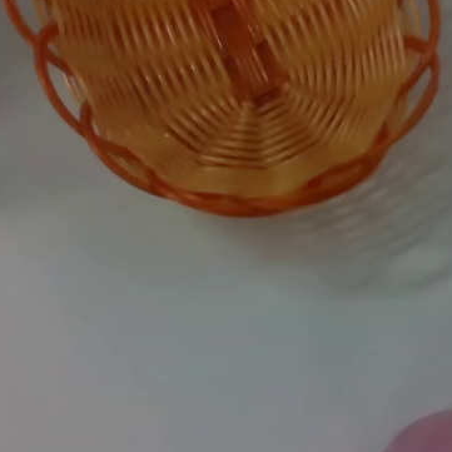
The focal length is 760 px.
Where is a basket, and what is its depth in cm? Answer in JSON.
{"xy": [231, 31], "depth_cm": 26.7}
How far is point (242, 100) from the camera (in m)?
0.254
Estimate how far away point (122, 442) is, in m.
0.223
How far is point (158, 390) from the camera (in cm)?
22.7
